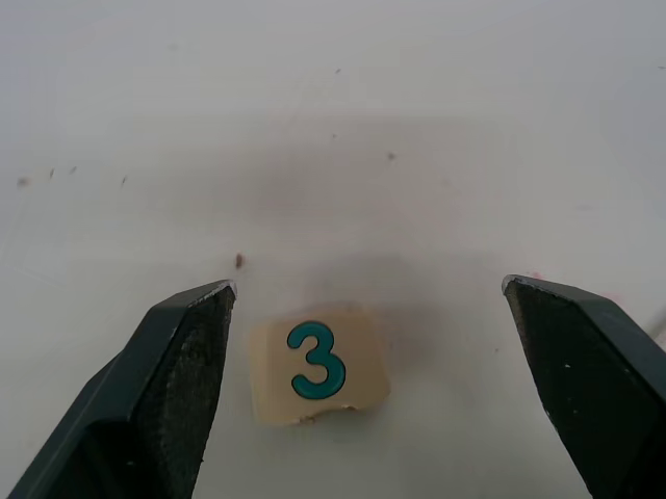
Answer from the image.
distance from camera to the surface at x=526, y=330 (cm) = 9
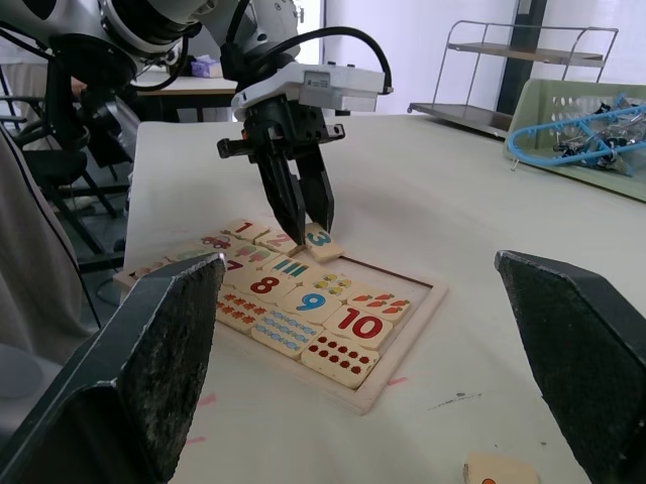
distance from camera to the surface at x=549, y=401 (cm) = 8
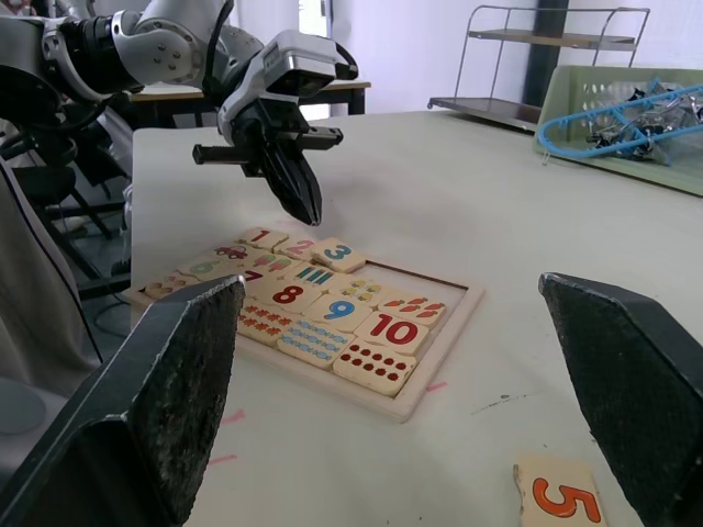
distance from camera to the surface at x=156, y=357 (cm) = 6
